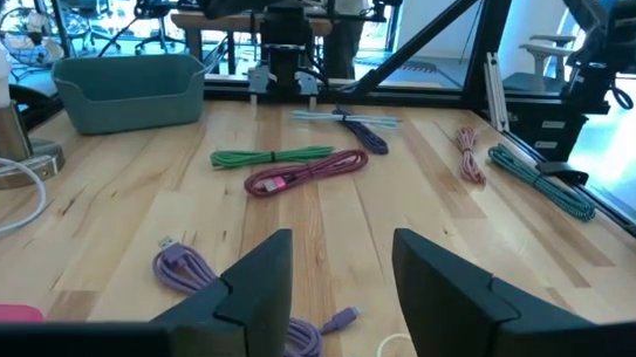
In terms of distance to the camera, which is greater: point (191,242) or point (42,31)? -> I think point (42,31).
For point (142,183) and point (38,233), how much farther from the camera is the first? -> 90 millimeters.
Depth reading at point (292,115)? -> Roughly 645 millimeters from the viewpoint.
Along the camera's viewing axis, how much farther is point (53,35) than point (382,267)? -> It's 3257 millimeters farther away.
